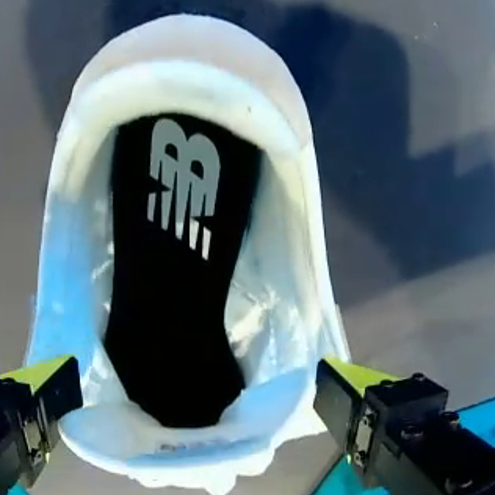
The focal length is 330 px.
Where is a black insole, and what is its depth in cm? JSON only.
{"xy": [173, 278], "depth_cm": 14.7}
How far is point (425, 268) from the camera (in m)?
0.20
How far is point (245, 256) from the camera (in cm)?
14.0
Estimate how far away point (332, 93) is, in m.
0.16
